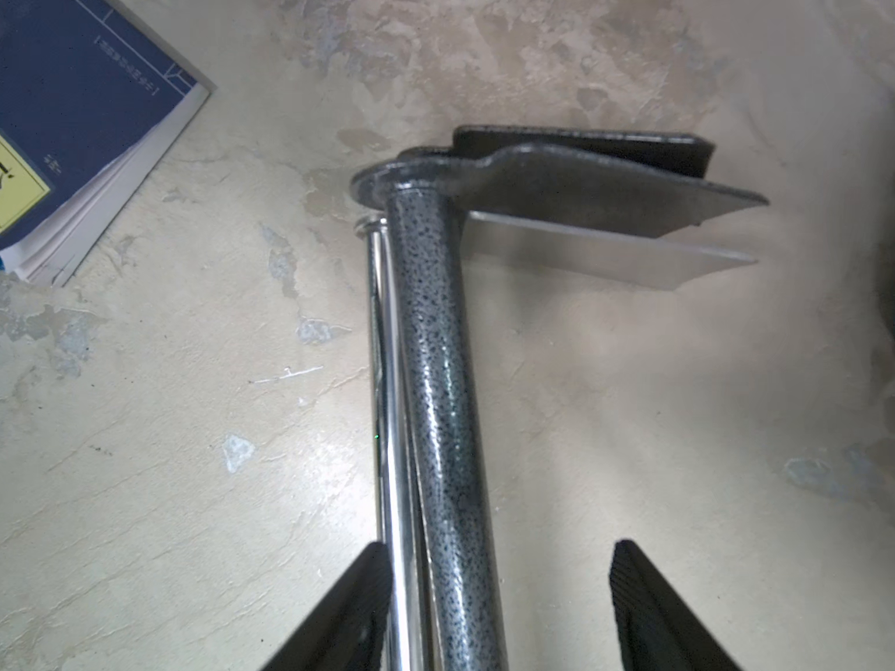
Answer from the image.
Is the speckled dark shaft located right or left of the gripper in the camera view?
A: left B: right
A
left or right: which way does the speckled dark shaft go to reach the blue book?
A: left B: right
A
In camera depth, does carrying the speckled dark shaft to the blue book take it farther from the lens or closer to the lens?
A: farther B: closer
A
